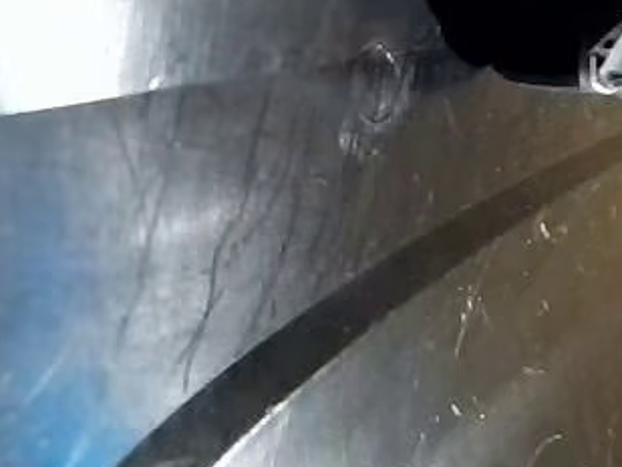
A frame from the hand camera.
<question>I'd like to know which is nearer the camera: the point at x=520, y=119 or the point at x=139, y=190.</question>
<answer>the point at x=139, y=190</answer>
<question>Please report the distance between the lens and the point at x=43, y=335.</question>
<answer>~7.5 cm</answer>
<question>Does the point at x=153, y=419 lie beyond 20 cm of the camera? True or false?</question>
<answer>false</answer>
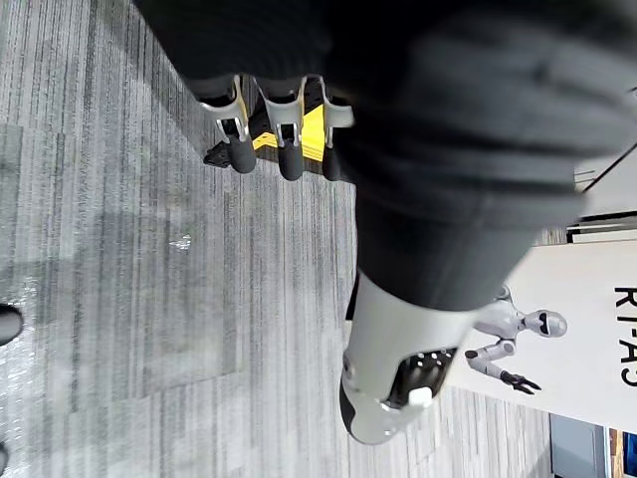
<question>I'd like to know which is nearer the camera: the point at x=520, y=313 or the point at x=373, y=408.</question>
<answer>the point at x=373, y=408</answer>
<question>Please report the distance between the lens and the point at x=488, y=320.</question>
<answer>~93.1 cm</answer>
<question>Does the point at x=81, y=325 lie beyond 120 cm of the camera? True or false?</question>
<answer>false</answer>
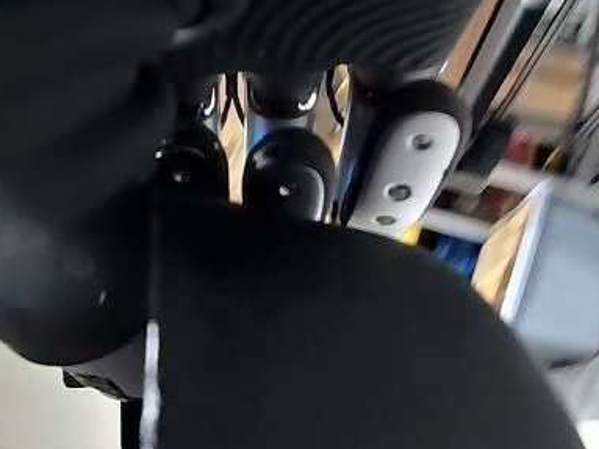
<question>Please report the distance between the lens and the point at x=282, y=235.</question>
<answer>~7.3 cm</answer>
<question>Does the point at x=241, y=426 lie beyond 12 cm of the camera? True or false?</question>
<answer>false</answer>
